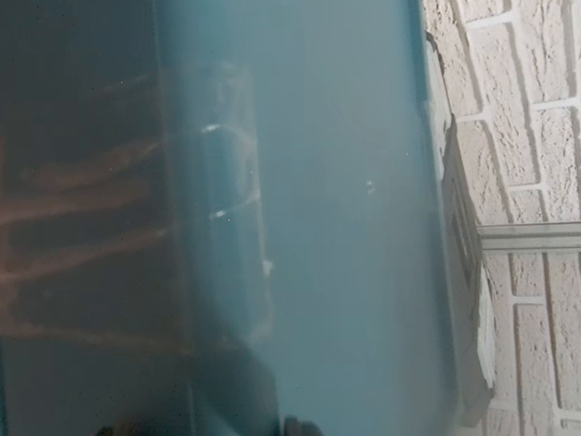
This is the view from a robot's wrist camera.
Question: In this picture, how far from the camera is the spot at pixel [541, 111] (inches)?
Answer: ~27.8 in.

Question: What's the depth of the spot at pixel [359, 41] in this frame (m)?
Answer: ~0.182 m.

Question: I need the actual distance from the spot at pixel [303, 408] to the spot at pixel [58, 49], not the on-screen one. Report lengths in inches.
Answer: ~4.1 in.

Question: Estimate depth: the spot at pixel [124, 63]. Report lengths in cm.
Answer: ~8.1 cm.

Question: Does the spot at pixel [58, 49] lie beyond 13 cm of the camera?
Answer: No.

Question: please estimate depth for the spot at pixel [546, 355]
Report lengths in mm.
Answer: ~851 mm.

